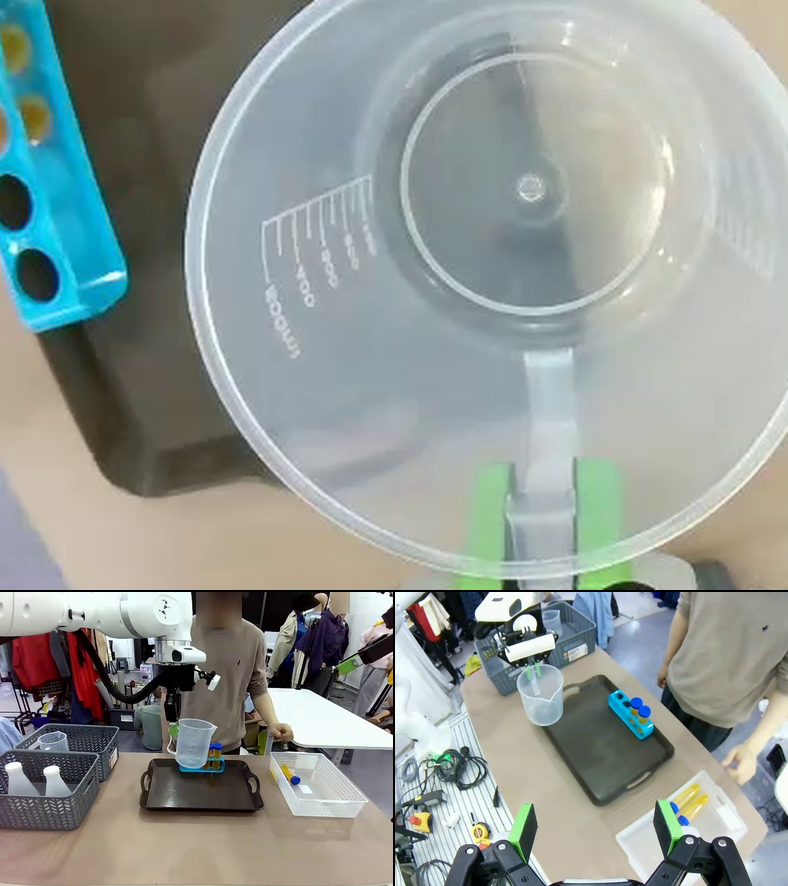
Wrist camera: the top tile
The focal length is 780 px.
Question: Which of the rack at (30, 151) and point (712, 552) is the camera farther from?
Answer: point (712, 552)

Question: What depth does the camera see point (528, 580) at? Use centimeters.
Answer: 11.6 cm

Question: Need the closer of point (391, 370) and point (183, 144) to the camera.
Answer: point (391, 370)

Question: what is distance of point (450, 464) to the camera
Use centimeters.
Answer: 14.2 cm

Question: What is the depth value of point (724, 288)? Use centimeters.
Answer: 14.1 cm

